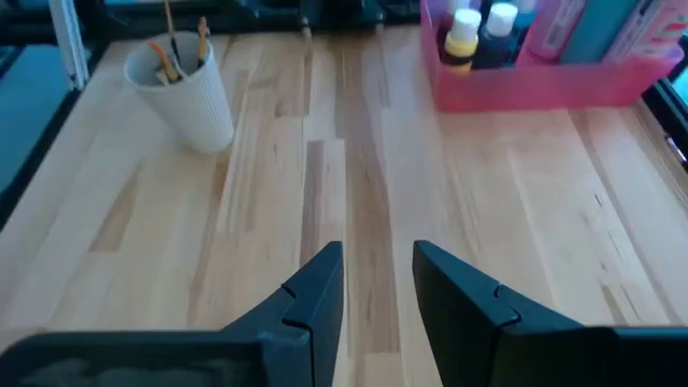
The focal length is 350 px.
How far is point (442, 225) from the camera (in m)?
0.341
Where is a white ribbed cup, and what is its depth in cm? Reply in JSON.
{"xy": [189, 103], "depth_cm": 32.9}
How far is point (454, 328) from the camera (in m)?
0.075
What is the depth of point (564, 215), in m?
0.340
